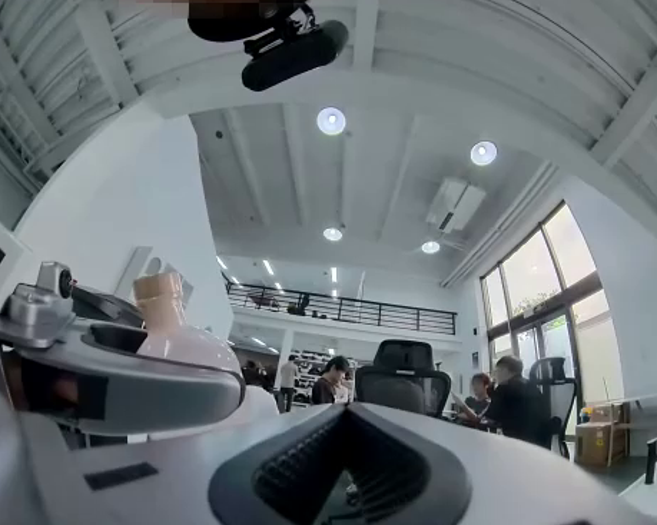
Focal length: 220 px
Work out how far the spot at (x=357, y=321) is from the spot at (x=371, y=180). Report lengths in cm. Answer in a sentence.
It comes to 431 centimeters.
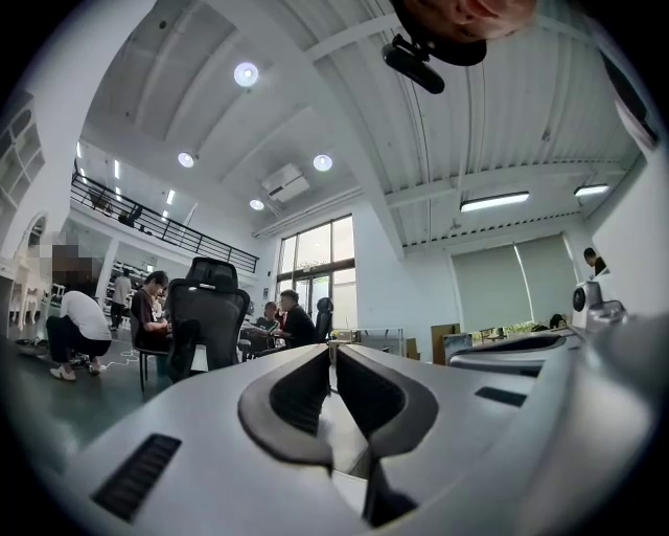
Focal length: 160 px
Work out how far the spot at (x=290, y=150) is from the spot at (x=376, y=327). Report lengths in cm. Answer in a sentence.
It comes to 593 centimeters.
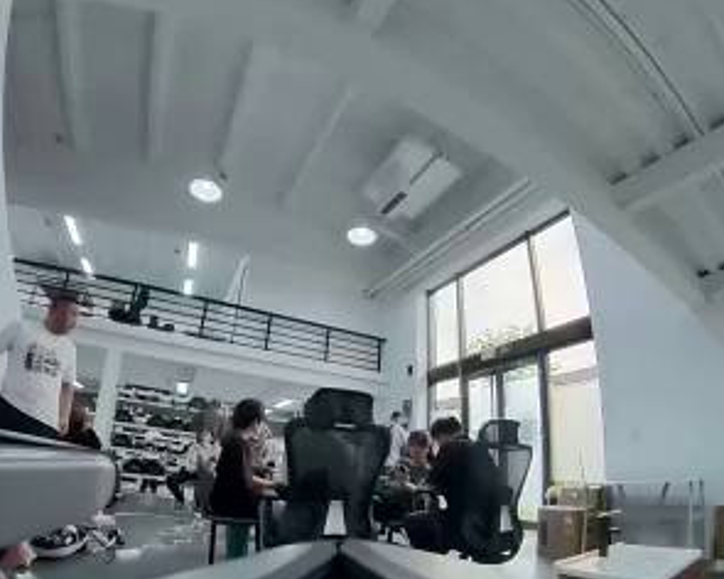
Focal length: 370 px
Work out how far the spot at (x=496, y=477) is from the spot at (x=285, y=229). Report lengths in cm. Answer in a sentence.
It comes to 696 centimeters.
